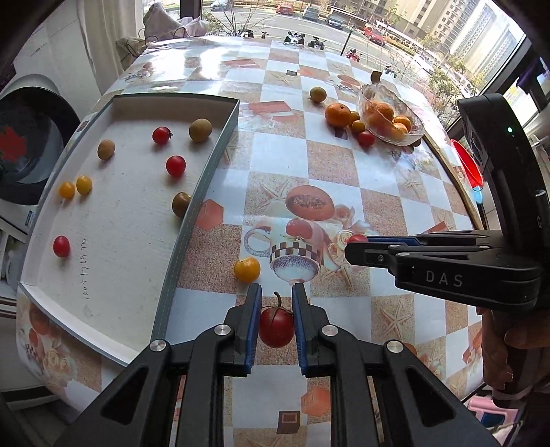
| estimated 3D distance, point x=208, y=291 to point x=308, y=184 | 15.1 centimetres |
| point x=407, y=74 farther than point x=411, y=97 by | 193.4 centimetres |
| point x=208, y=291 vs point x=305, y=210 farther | point x=305, y=210 |
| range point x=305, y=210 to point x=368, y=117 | 18.5 centimetres |
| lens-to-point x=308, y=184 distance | 22.7 centimetres |
